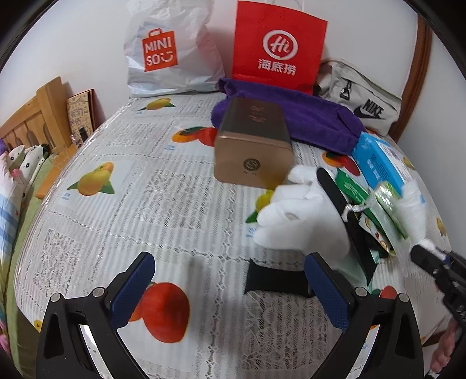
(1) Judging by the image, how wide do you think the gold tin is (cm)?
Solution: 7.6 centimeters.
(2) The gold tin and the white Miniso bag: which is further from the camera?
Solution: The white Miniso bag.
